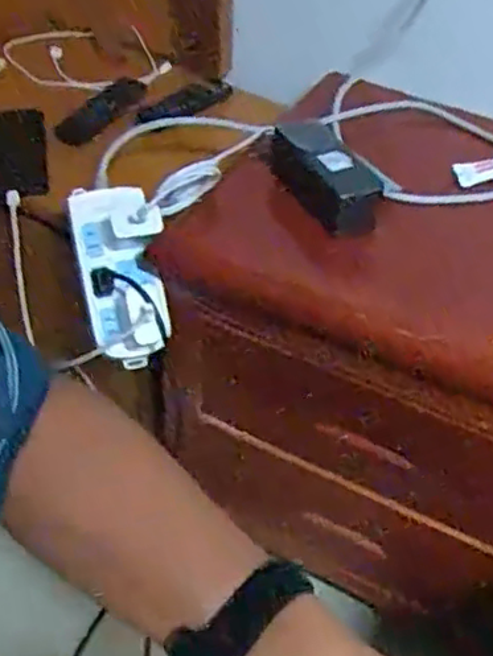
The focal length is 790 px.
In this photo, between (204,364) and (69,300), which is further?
(69,300)

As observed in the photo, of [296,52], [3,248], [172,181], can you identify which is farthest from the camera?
[296,52]

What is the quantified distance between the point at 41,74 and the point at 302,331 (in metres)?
0.559

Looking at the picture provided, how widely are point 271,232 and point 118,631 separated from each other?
18.27 inches

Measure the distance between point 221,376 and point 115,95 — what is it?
1.194ft

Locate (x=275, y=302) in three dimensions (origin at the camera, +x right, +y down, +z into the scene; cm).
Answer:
(2.8, -2.5, 77.3)

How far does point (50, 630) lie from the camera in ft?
2.603

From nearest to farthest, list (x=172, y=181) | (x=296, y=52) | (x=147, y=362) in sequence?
(x=172, y=181), (x=147, y=362), (x=296, y=52)

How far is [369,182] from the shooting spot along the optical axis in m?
0.756

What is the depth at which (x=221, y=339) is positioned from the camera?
812mm

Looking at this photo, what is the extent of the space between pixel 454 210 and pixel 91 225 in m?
0.362

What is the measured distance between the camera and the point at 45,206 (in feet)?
3.013

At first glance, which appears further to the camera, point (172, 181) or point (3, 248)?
point (3, 248)

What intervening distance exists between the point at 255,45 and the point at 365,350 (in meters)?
0.974

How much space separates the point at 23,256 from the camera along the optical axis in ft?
3.124

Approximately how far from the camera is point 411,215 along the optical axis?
793mm

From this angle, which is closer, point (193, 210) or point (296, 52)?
point (193, 210)

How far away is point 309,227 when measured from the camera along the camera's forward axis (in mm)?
757

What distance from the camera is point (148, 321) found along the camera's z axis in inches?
27.57

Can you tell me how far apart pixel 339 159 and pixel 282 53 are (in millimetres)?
900

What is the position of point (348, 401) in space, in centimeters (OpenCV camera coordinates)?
(10.5, 7.6, 81.8)

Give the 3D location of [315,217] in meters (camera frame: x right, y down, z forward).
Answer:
(0.067, -0.108, 0.765)

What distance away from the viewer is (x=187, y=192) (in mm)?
767
